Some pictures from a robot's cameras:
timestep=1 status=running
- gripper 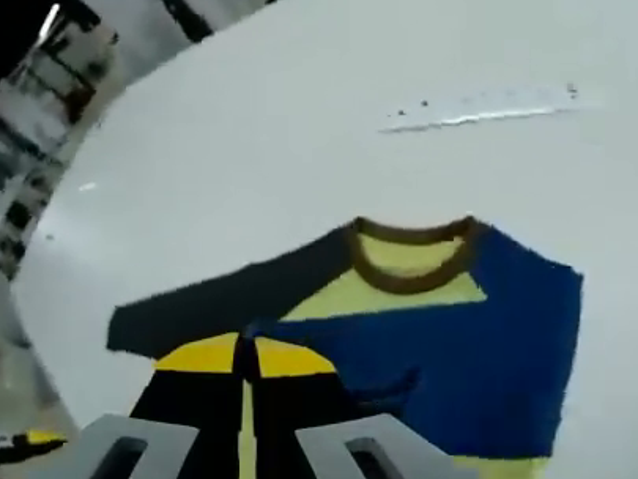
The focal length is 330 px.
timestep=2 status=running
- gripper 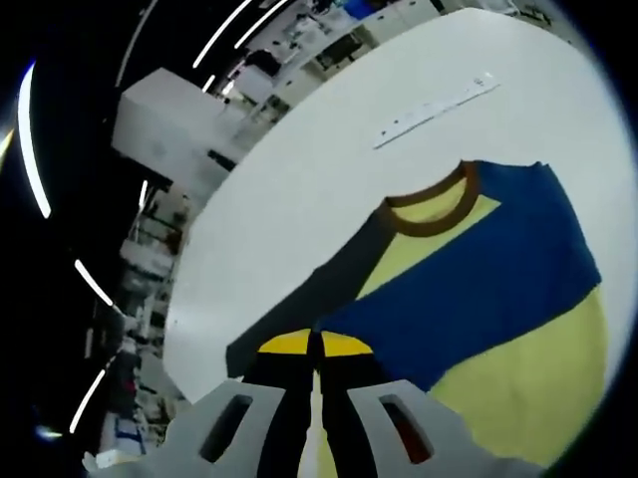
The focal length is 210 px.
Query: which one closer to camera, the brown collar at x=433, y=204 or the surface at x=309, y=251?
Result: the brown collar at x=433, y=204
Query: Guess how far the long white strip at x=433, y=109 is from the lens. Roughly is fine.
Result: approx. 272 mm
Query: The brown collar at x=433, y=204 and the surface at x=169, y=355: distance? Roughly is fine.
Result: approx. 1447 mm
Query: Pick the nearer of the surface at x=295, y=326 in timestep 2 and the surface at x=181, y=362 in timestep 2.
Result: the surface at x=295, y=326 in timestep 2
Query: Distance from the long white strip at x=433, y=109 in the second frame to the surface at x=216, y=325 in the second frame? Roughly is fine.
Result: approx. 722 mm
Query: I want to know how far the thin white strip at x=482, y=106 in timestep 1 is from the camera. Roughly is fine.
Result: approx. 340 mm
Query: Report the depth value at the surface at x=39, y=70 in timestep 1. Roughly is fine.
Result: approx. 3325 mm
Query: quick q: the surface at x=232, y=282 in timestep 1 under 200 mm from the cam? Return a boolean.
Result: false
